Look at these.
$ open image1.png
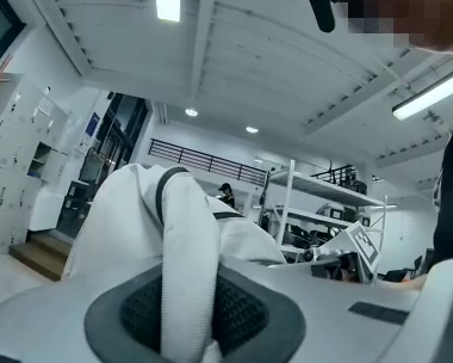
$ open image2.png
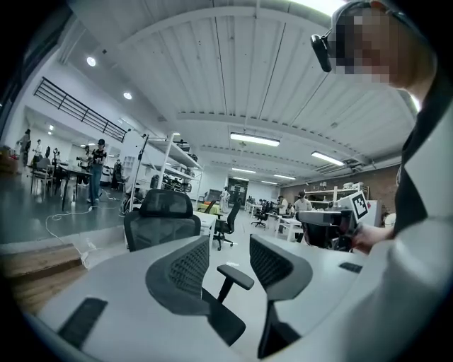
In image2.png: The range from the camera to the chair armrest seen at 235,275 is 0.46 m.
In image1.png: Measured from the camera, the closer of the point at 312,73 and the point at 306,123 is the point at 312,73.
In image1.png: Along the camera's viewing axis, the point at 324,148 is 3.01 m out.
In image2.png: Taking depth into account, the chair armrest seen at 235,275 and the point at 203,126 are 3.18 m apart.
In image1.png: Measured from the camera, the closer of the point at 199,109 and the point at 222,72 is the point at 222,72.
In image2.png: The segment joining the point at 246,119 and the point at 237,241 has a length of 2.99 m.
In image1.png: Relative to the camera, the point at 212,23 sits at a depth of 1.40 m.
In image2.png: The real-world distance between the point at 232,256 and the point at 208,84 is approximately 3.24 m.
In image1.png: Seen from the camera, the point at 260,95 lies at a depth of 2.43 m.
